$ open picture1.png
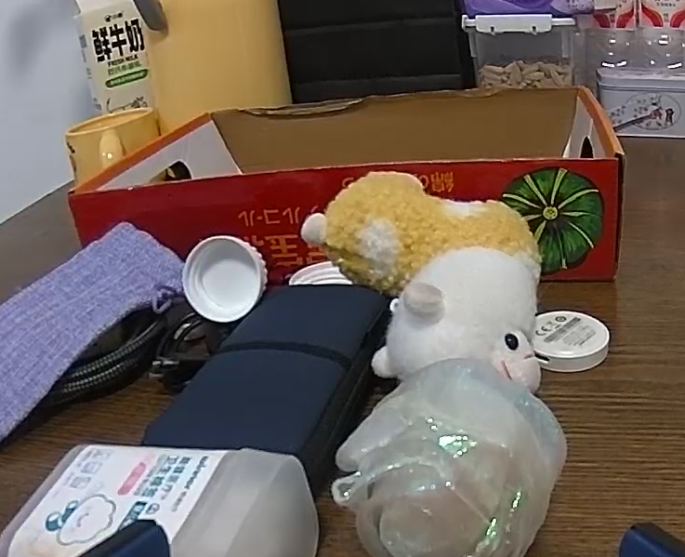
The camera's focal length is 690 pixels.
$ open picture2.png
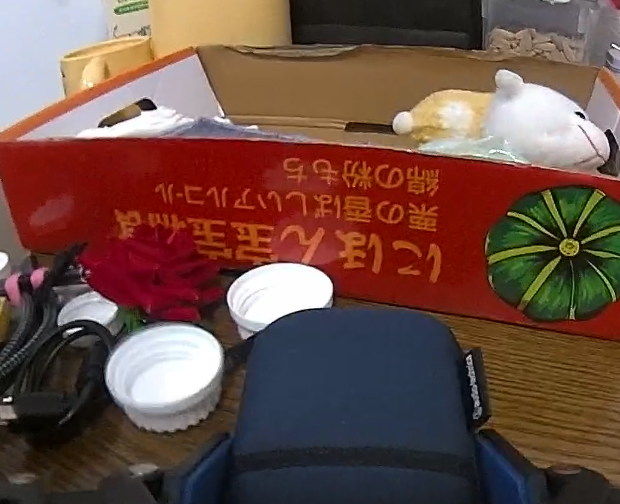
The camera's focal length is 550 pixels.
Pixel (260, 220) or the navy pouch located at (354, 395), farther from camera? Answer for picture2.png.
Pixel (260, 220).

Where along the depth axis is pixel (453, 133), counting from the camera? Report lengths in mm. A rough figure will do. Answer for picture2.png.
307 mm.

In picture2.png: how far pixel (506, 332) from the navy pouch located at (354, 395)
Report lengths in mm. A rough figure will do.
103 mm.

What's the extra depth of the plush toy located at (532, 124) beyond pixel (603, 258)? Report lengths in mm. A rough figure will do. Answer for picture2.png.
49 mm.

